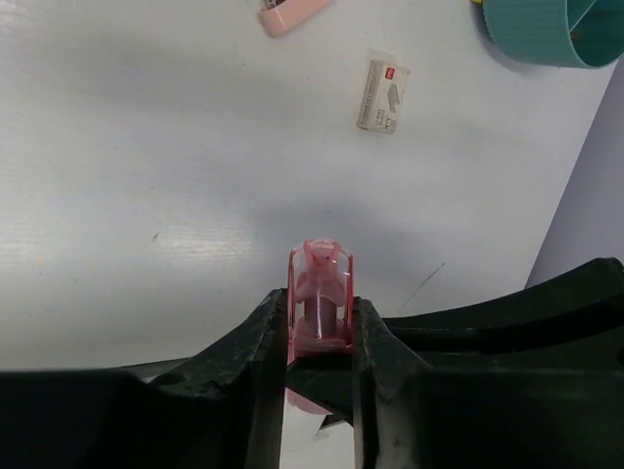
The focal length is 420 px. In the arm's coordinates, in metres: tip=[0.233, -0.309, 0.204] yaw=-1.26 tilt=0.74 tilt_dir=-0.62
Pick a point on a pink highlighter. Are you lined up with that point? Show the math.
Pink highlighter: pixel (317, 280)
Going straight down, the gripper lands at: (321, 304)
Gap right in the image: about -0.007 m
Gap up in the image: about 0.017 m
Image right, in the arm's axes = (cos(yaw), sin(yaw)) = (cos(-1.26), sin(-1.26)) = (0.306, -0.952)
Image up, in the arm's axes = (-sin(yaw), cos(yaw)) = (0.952, 0.306)
Move = gap right * image right + gap up * image up = -0.007 * (0.306, -0.952) + 0.017 * (0.952, 0.306) = (0.014, 0.012) m
New position = tip + move = (0.233, -0.309) + (0.014, 0.012) = (0.247, -0.297) m
Length of the move = sqrt(0.014^2 + 0.012^2) = 0.018 m
Lined up (within 0.02 m)? 0.018 < 0.02, so yes
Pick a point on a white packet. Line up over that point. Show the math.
White packet: pixel (383, 93)
Going straight down, the gripper lands at: (321, 304)
Gap right in the image: about 0.172 m
Gap up in the image: about 0.050 m
Image right, in the arm's axes = (cos(yaw), sin(yaw)) = (cos(-1.26), sin(-1.26)) = (0.306, -0.952)
Image up, in the arm's axes = (-sin(yaw), cos(yaw)) = (0.952, 0.306)
Move = gap right * image right + gap up * image up = 0.172 * (0.306, -0.952) + 0.050 * (0.952, 0.306) = (0.100, -0.148) m
New position = tip + move = (0.233, -0.309) + (0.100, -0.148) = (0.333, -0.457) m
Length of the move = sqrt(0.100^2 + (-0.148)^2) = 0.179 m
Lined up already (within 0.02 m)? 0.179 >= 0.02, so no
